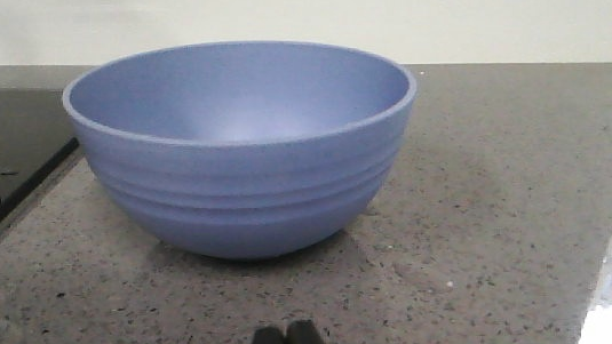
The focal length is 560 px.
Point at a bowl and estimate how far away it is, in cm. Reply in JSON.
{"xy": [241, 149], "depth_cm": 17.8}
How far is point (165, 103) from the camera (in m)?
0.29
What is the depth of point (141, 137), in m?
0.18
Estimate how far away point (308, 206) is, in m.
0.20
